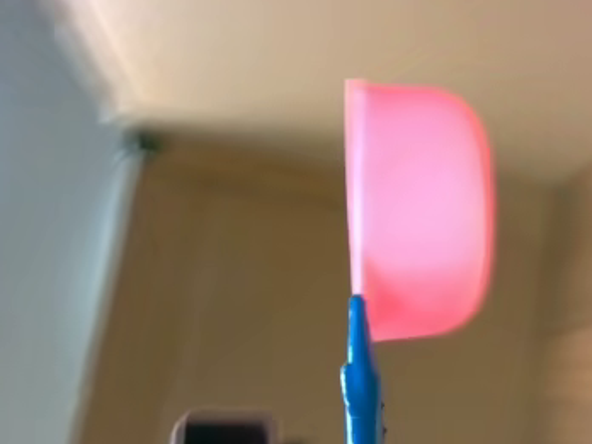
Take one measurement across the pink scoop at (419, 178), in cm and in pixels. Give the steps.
Actual size ≈ 6.5 cm
Edge pixels: (417, 87), (425, 335)
Size in pixels = √((425 − 417)² + (335 − 87)²) = 248 px
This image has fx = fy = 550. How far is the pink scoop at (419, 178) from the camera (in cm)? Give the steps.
Depth = focal length × actual size ÷ size in pixels = 550 × 6.5 ÷ 248 = 14.4 cm
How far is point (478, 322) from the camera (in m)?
0.935
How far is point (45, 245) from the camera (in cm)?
206.3
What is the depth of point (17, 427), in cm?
194.5
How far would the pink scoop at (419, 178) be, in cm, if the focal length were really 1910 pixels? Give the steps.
Depth = focal length × actual size ÷ size in pixels = 1910 × 6.5 ÷ 248 = 50.1 cm
